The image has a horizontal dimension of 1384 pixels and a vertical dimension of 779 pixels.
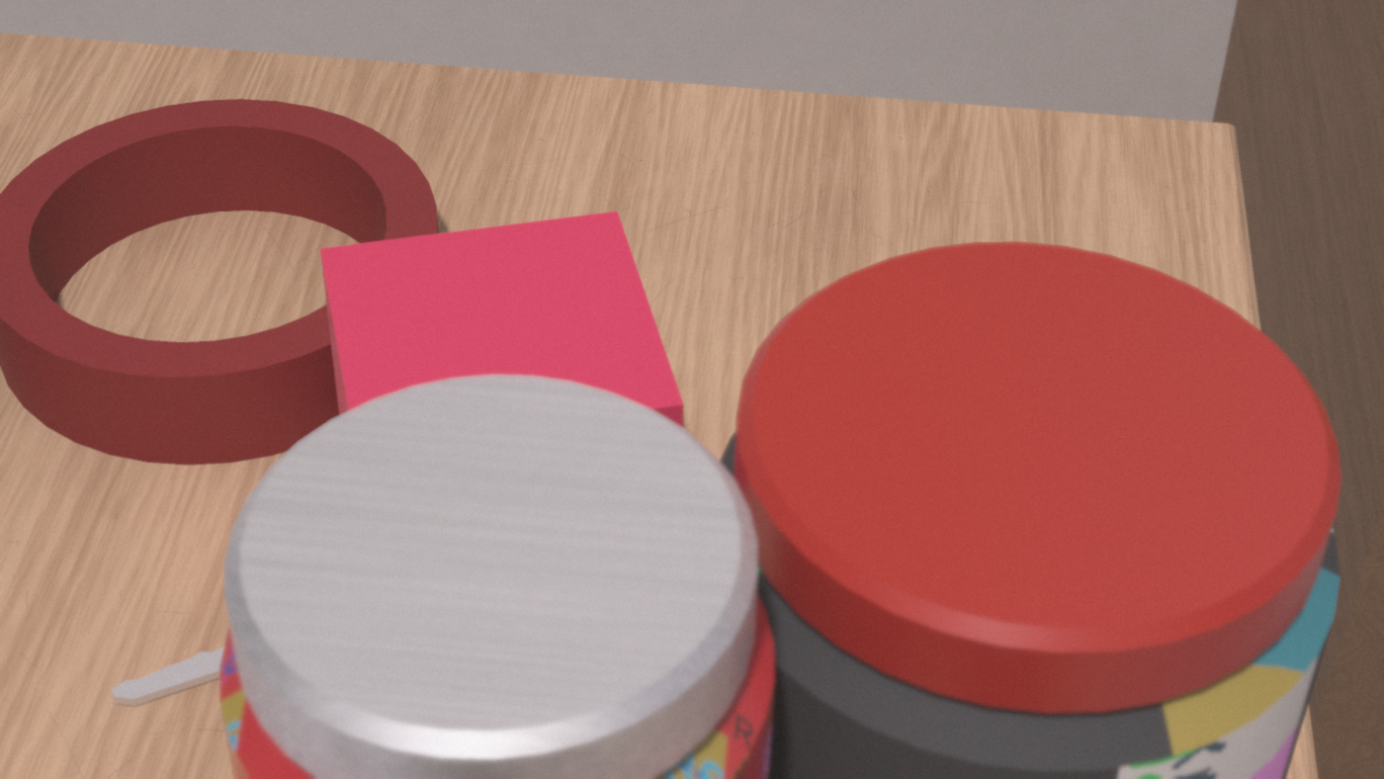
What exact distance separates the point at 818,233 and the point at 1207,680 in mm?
261

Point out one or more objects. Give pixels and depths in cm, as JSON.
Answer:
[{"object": "jar", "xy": [1035, 524], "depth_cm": 28.4}]

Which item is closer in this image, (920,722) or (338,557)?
(338,557)

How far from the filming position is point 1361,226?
146.1 cm

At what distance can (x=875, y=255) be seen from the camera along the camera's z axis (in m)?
0.52

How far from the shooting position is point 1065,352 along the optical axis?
0.31 metres

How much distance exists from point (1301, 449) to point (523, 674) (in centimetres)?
11.2

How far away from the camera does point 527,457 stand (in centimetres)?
27.0

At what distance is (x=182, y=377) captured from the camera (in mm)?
452

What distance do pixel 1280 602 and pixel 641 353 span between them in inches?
6.08

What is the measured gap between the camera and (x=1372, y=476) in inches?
54.13

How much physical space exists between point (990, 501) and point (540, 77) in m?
0.31

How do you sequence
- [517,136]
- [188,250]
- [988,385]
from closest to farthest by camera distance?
[988,385], [188,250], [517,136]

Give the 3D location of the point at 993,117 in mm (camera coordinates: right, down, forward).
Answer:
(75, -68, 566)

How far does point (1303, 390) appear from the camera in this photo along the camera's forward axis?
0.30m

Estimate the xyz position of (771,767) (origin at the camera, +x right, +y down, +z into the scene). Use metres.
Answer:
(0.011, 0.051, 0.306)

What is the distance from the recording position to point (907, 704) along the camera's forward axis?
284 mm

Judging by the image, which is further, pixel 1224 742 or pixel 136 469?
pixel 136 469
